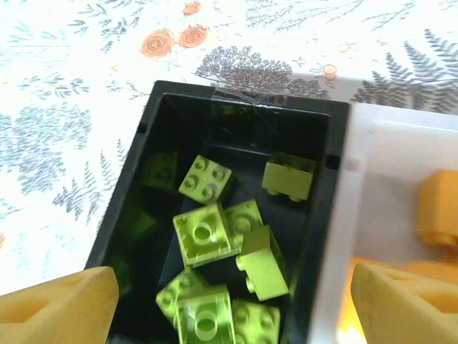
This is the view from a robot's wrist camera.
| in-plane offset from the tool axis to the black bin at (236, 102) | Right 0.1 inches, up 1.5 inches. |
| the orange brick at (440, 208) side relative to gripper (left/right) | Right. |
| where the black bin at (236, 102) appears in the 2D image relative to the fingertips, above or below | Above. |
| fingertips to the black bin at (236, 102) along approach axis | 3.8 inches. |
